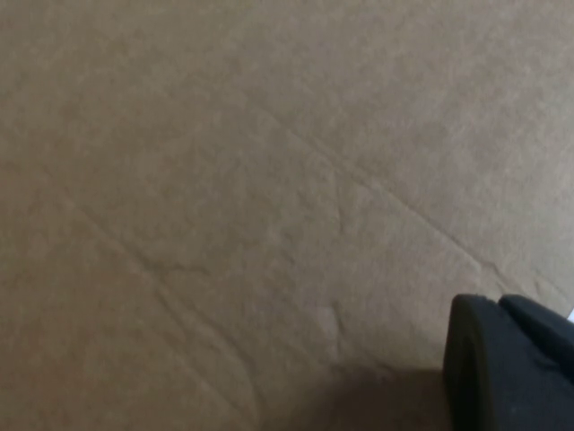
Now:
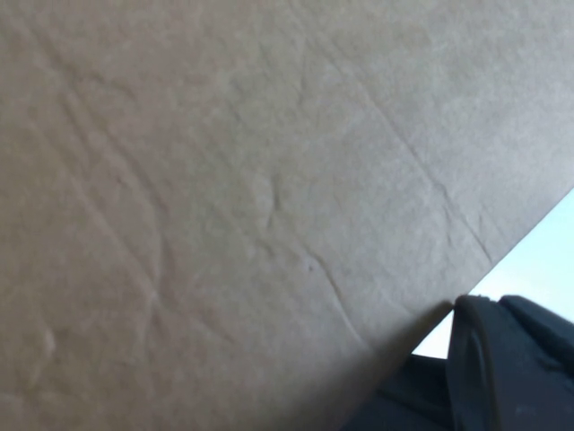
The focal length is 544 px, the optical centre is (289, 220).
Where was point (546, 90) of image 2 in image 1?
out of view
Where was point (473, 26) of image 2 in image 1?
[487, 99]
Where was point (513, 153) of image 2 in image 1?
[555, 209]
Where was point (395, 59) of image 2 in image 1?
[418, 160]
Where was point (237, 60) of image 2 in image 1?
[281, 212]
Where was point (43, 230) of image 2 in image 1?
[165, 405]
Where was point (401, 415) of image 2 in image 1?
out of view
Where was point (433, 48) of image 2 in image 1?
[452, 135]
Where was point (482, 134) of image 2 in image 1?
[520, 201]
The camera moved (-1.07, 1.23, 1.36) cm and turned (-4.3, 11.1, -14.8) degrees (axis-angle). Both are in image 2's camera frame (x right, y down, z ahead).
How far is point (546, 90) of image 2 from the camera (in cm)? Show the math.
Same point in image 1: out of view, so can't triangulate
Depth ≈ 11.1 cm
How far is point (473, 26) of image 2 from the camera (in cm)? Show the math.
Same point in image 1: (487, 99)
Lens distortion: small
Without the rotation = (487, 99) rotated by (4.3, -11.1, 14.8) degrees = (405, 103)
Disparity in y = 103 − 26 = 77 px
Pixels from centre = 103 − 220 = -117 px
Depth = (focal length × move down − pixels from centre × move ahead) ÷ disparity = (544 × 1.23 − (-117) × 1.36) ÷ 77 = (669.12 − (-159.12)) ÷ 77 = 828.24 ÷ 77 = 10.8 cm
